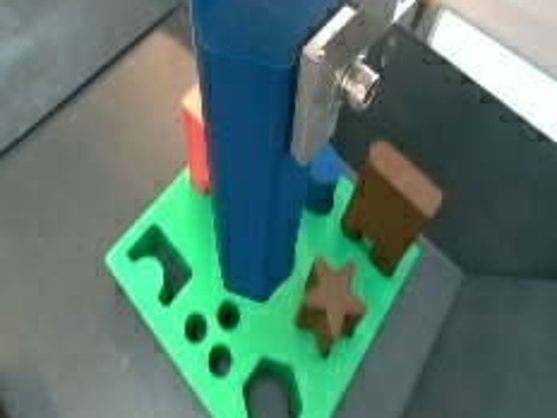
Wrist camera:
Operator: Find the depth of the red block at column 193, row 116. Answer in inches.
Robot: 12.8 inches.
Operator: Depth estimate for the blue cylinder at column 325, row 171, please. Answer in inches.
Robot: 14.5 inches.
